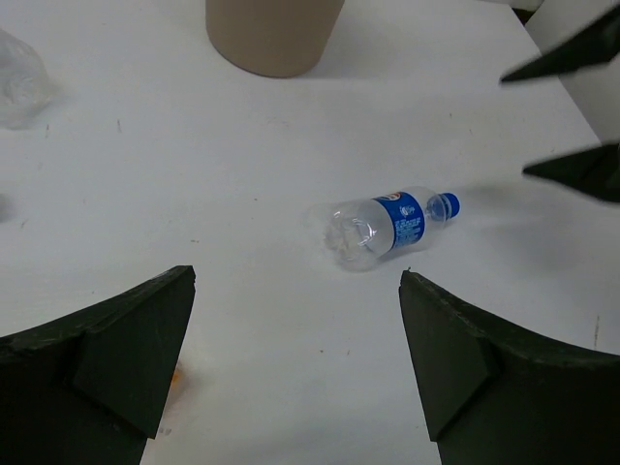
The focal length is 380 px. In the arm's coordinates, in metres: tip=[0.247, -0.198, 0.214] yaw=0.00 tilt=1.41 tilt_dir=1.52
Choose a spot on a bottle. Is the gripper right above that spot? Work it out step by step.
Bottle: at (366, 228)
Spot straight below the gripper: (229, 369)
Gap right in the picture ≈ 0.106 m
Gap up in the picture ≈ 0.124 m
Picture right, in the arm's axes = (cos(yaw), sin(yaw)) = (cos(0.00), sin(0.00)) = (1.000, 0.000)
Picture up, in the arm's axes = (-sin(yaw), cos(yaw)) = (0.000, 1.000)
Move = gap right × picture right + gap up × picture up = 0.106 × (1.000, 0.000) + 0.124 × (0.000, 1.000) = (0.106, 0.124) m
Goal = tip + move = (0.247, -0.198) + (0.106, 0.124) = (0.353, -0.074) m
Distance to move = √(0.106² + 0.124²) = 0.163 m
Lined up (within 0.02 m)? 0.163 ≥ 0.02, so no
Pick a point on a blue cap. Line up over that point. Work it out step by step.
Blue cap: at (450, 202)
Spot straight below the gripper: (229, 369)
Gap right in the picture ≈ 0.218 m
Gap up in the picture ≈ 0.184 m
Picture right, in the arm's axes = (cos(yaw), sin(yaw)) = (cos(0.00), sin(0.00)) = (1.000, 0.000)
Picture up, in the arm's axes = (-sin(yaw), cos(yaw)) = (0.000, 1.000)
Move = gap right × picture right + gap up × picture up = 0.218 × (1.000, 0.000) + 0.184 × (0.000, 1.000) = (0.218, 0.184) m
Goal = tip + move = (0.247, -0.198) + (0.218, 0.184) = (0.465, -0.014) m
Distance to move = √(0.218² + 0.184²) = 0.285 m
Already lined up (within 0.02 m)? 0.285 ≥ 0.02, so no
